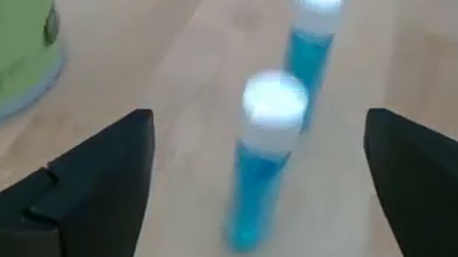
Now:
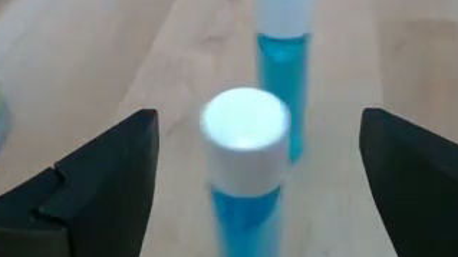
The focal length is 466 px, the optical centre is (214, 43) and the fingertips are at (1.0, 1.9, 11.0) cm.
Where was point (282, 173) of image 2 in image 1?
[292, 144]
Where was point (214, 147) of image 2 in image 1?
[246, 118]
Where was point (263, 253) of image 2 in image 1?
[267, 199]
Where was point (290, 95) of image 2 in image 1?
[310, 82]
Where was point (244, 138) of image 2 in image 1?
[270, 115]
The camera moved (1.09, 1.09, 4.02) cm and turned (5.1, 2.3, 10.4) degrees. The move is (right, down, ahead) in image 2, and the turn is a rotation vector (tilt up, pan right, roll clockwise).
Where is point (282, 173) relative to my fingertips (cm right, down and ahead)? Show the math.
In image 1: (292, 144)
Lens distortion: small, but the parallax is too slight for a reliable depth
Depth by eye ≈ 12.8 cm
Right of the camera = (x − centre x) × depth / focal length = (282 − 214) × 12.8 / 466 = 1.9 cm
Down from the camera = (y − centre y) × depth / focal length = (173 − 43) × 12.8 / 466 = 3.6 cm
Offset = (right, down, depth) − fingertips = (1.9, 3.6, 12.8) − (1.0, 1.9, 11.0) = (0.9, 1.7, 1.8) cm
Between the fingers? no
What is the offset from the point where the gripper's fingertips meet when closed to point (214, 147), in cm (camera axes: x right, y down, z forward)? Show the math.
In image 1: (246, 118)
Lens distortion: small
Corrected for the turn = (246, 118) rotated by (-5.1, -2.3, -10.4) degrees = (245, 155)
Shift in x = 245 − 214 = 31 px
Pixels from centre = 245 − 214 = 31 px
Depth = (focal length × move right − pixels from centre × move ahead) / shift = (466 × 1.09 − 31 × 4.02) / 31 = (507.94 − 124.62) / 31 = 383.32 / 31 = 12.4 cm
Right of the camera = (x − centre x) × depth / focal length = (214 − 214) × 12.4 / 466 = 0.0 cm
Down from the camera = (y − centre y) × depth / focal length = (147 − 43) × 12.4 / 466 = 2.8 cm
Offset = (right, down, depth) − fingertips = (0.0, 2.8, 12.4) − (1.0, 1.9, 11.0) = (-1.0, 0.9, 1.4) cm
Between the fingers? maybe
